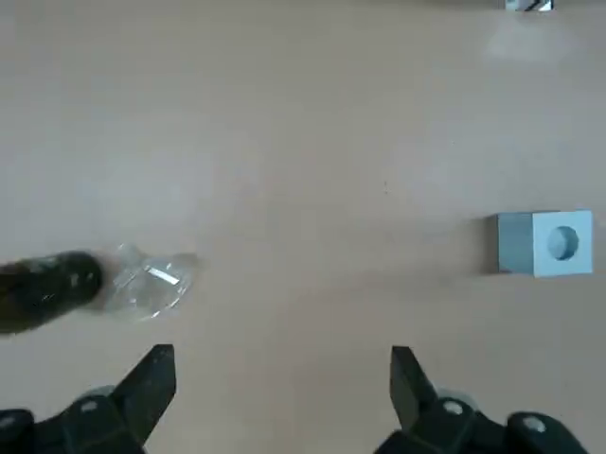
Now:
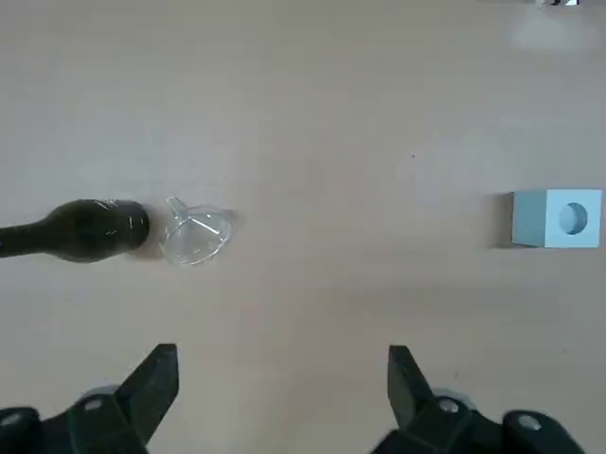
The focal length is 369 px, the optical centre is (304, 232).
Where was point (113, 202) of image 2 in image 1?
[53, 259]
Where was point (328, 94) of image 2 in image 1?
[287, 121]
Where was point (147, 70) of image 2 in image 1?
[87, 108]
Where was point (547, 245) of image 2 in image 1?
[536, 272]
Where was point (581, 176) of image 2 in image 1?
[569, 192]
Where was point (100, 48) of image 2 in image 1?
[33, 87]
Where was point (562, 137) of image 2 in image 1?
[545, 152]
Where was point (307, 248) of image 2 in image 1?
[275, 290]
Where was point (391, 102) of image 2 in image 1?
[357, 126]
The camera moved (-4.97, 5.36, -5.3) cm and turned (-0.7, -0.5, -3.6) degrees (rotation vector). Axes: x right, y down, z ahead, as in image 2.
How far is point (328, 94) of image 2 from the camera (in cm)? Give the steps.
In image 1: (287, 121)
Lens distortion: small
Corrected for the turn = (287, 121) rotated by (0.7, 0.5, 3.6) degrees = (297, 115)
Parallax in x = 297 - 328 = -31 px
Pixels from centre = 297 - 304 = -7 px
Depth = (focal length * move right - pixels from centre * move ahead) / parallax = (369 * (-4.97) - (-7) * (-5.3)) / (-31) = (-1833.93 - 37.1) / (-31) = -1871.03 / (-31) = 60.4 cm
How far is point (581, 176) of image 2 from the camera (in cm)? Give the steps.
In image 1: (569, 192)
Lens distortion: small
Corrected for the turn = (569, 192) rotated by (0.7, 0.5, 3.6) degrees = (576, 204)
Parallax in y = 204 - 176 = 28 px
Pixels from centre = 204 - 232 = -28 px
Depth = (focal length * move down - pixels from centre * move ahead) / parallax = (369 * 5.36 - (-28) * (-5.3)) / 28 = (1977.84 - 148.4) / 28 = 1829.44 / 28 = 65.3 cm
